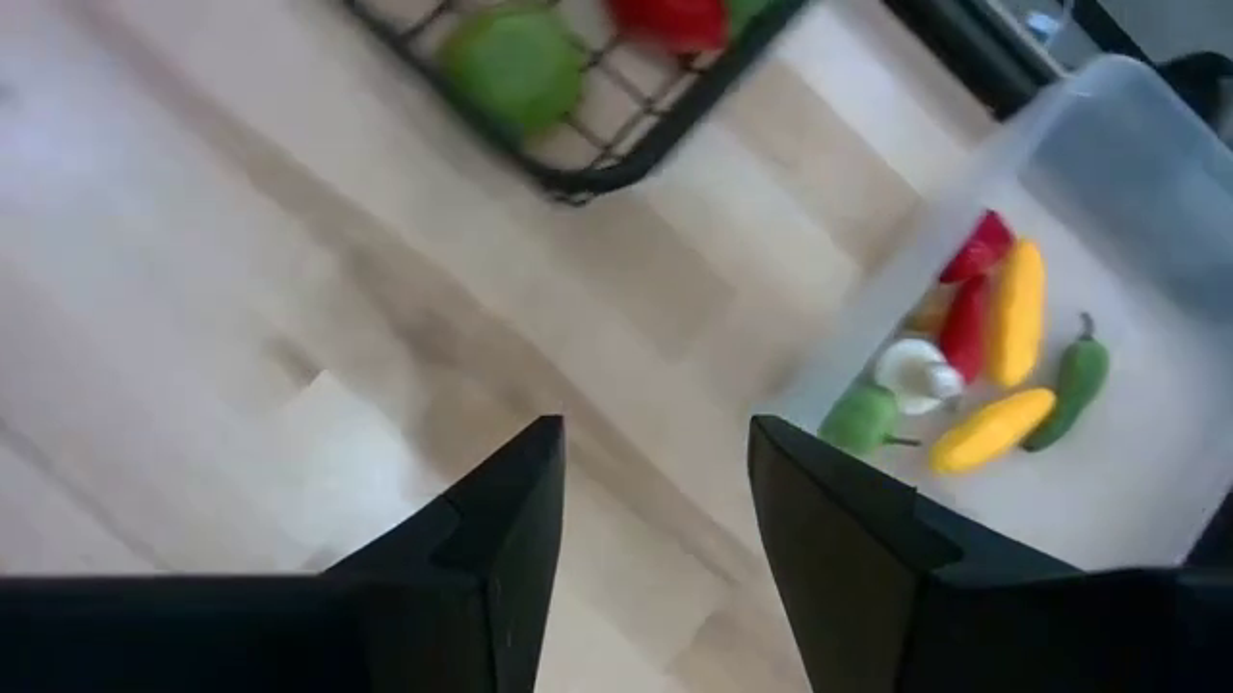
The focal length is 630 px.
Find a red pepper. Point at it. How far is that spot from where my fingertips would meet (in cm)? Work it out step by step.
Where the fingertips would meet: pixel (673, 448), depth ≈ 10.9 cm
Red pepper: pixel (991, 241), depth ≈ 24.9 cm
Ahead = object depth - fingertip depth = 24.9 - 10.9 = 14.0 cm
Right of the fingertips ≈ 14.1 cm
Down from the fingertips ≈ -5.9 cm
Distance = sqrt(ahead^2 + right^2 + down^2) = sqrt(14.0^2 + 14.1^2 + (-5.9)^2) = 20.7 cm
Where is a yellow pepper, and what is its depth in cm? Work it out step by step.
Location: (1004, 422)
Edges: (979, 410), (1007, 451)
Apparent span = sqrt((1007 - 979)^2 + (451 - 410)^2) = 50 px
Actual span ≈ 1.9 cm
Distance = focal length * actual span / apparent span = 630 * 1.9 / 50 = 23.9 cm
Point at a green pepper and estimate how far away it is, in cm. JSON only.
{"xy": [1085, 359], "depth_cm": 26.0}
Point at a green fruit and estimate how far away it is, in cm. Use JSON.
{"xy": [511, 56], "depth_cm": 20.6}
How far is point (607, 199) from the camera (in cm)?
25.0
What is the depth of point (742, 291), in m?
0.256
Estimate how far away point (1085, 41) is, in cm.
27.1
